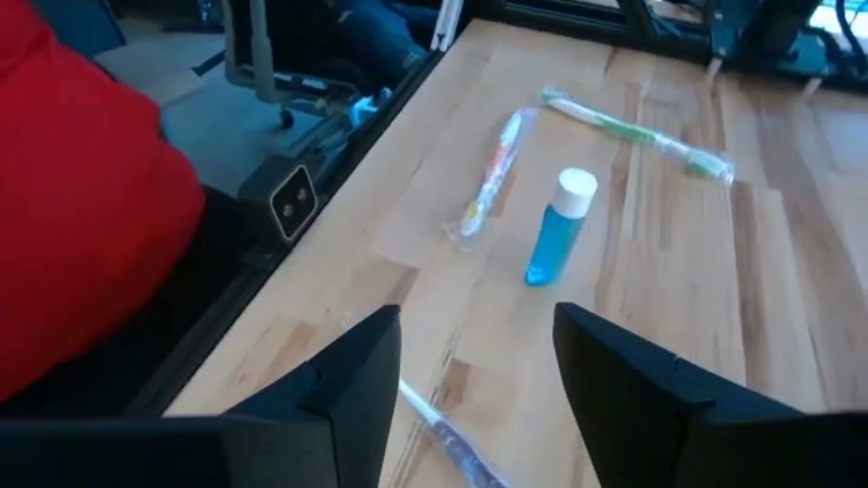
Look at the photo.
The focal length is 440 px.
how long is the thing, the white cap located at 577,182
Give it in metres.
around 0.029 metres
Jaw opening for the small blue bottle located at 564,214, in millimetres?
around 23 millimetres
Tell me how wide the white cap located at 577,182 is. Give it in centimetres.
around 2.0 centimetres
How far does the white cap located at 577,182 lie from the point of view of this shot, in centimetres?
around 24.9 centimetres
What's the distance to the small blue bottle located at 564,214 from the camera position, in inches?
around 10.1 inches
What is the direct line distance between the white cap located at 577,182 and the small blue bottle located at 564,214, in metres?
around 0.020 metres
